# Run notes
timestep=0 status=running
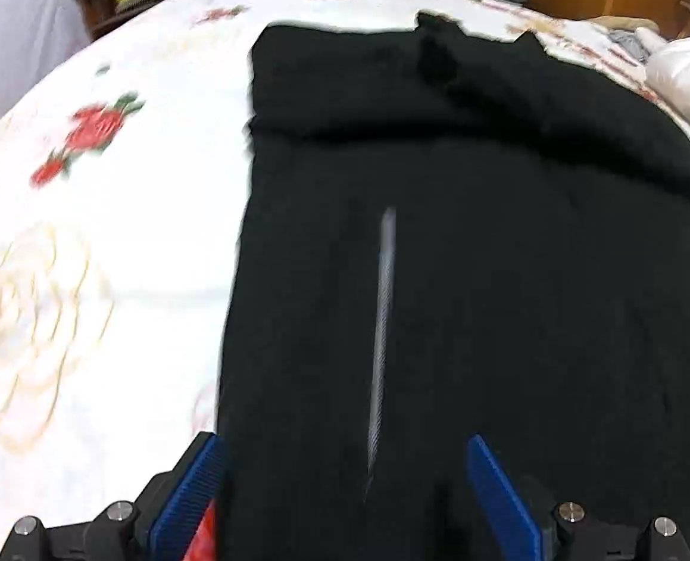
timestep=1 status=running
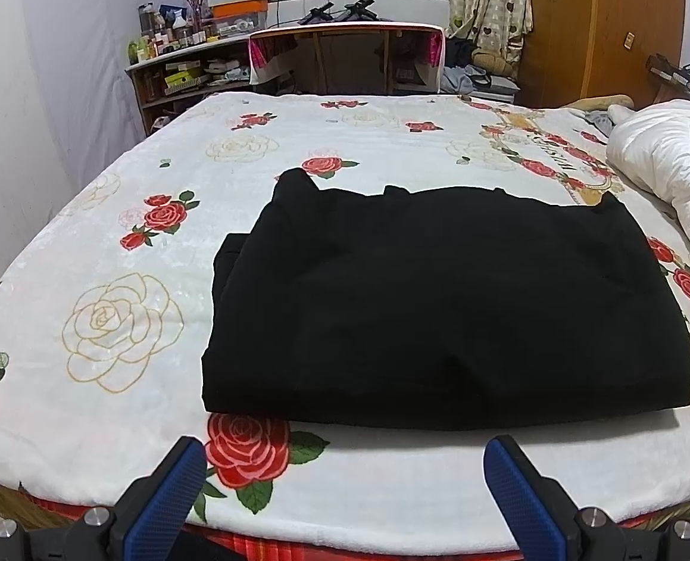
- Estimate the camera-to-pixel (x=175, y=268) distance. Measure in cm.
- 50.6 cm
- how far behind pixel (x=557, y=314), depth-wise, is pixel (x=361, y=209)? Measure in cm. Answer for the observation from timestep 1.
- 16.1 cm
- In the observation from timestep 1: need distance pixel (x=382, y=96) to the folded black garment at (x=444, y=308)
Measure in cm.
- 112.8 cm
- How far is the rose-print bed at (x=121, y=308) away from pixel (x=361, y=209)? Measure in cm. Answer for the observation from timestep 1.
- 36.5 cm
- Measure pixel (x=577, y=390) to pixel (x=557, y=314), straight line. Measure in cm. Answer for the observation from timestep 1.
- 9.2 cm
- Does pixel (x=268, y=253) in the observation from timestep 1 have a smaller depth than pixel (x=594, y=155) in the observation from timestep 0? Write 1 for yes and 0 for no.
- 0
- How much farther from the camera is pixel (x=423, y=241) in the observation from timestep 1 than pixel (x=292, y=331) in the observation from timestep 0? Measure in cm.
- 29.2 cm
